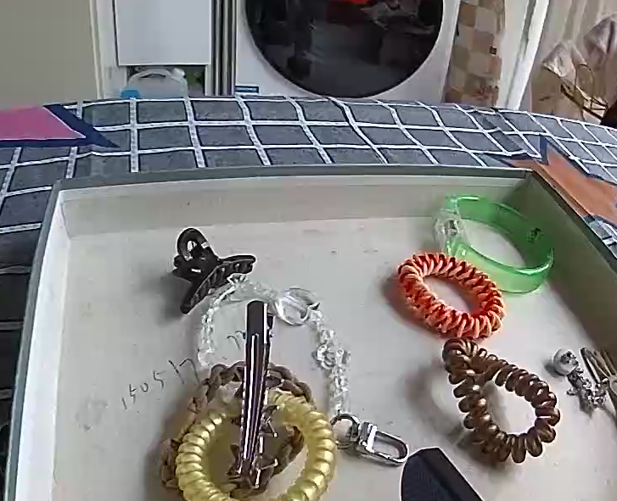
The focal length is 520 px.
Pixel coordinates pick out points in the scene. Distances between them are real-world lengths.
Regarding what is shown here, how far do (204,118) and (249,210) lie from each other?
14.8cm

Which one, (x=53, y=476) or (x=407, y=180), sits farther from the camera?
(x=407, y=180)

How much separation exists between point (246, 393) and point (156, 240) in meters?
0.120

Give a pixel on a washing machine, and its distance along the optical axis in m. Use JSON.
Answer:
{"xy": [344, 0], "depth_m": 1.178}

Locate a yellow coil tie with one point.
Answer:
[255, 470]

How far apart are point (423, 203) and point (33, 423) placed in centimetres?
23.6

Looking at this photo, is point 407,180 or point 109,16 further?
point 109,16

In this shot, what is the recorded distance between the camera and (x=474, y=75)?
1.421 m

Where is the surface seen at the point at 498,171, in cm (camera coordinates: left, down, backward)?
(-12.2, -5.0, -31.6)

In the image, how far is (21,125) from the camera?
0.360m

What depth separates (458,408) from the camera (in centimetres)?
20.8

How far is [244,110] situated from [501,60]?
4.182 ft

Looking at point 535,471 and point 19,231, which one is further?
point 19,231

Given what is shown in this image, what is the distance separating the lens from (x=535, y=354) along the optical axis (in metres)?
0.241

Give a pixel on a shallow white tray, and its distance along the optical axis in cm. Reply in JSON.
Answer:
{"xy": [39, 314], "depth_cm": 17.9}

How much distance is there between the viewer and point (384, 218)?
0.298 metres

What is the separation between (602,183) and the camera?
1.400 ft

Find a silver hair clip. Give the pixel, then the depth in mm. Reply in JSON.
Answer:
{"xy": [253, 390], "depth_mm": 173}

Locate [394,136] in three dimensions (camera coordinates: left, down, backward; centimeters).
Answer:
(-7.1, -9.0, -41.1)

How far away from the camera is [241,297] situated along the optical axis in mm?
236

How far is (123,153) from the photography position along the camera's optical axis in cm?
34.0
